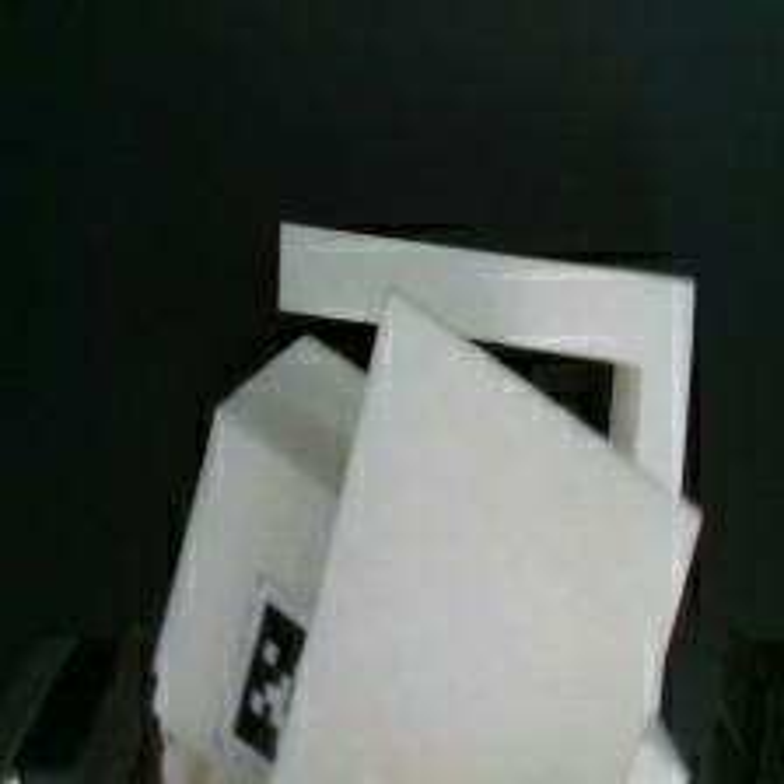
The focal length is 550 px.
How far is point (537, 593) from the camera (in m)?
0.095
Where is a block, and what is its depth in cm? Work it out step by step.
Position in the image: (495, 607)
Edges: (337, 539), (671, 618)
Size in pixels = √((671 − 337)² + (618 − 539)²) = 343 px
Real size ≈ 5.8 cm
Depth = focal length × real size ÷ size in pixels = 550 × 5.8 ÷ 343 = 9.3 cm
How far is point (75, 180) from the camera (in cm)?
26.0
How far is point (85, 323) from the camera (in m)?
0.264
